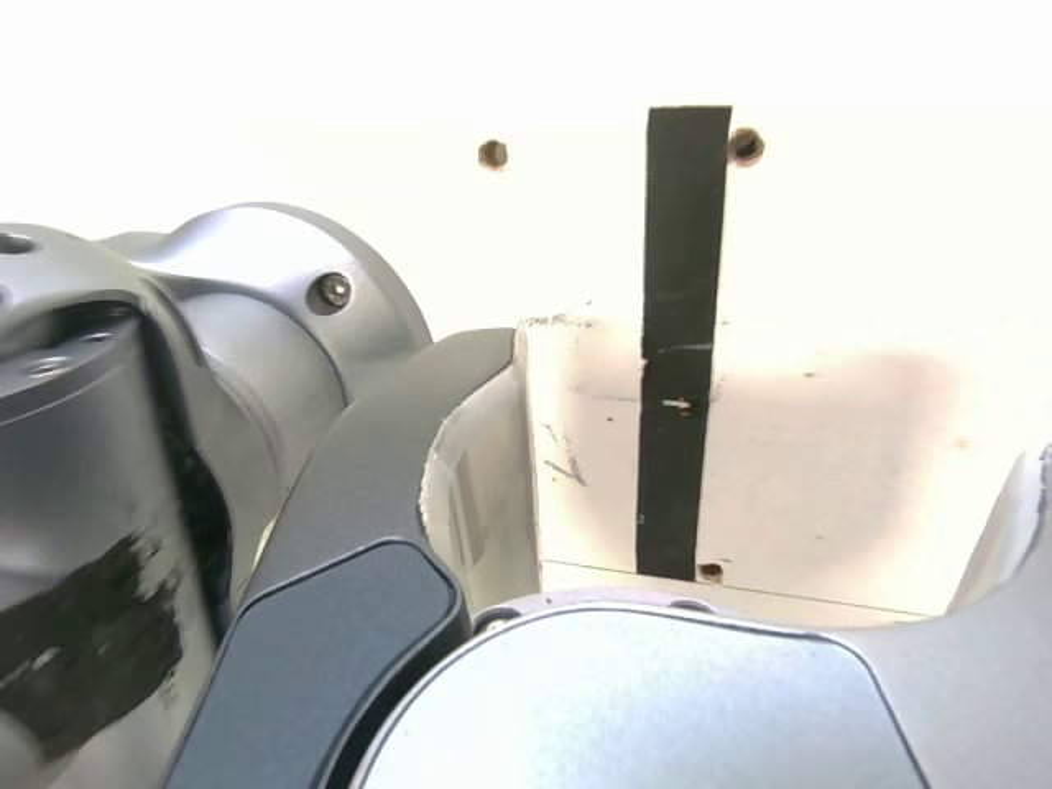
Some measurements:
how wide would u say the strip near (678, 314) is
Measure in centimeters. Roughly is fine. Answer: 2 centimeters.
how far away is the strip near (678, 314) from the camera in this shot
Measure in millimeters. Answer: 178 millimeters.
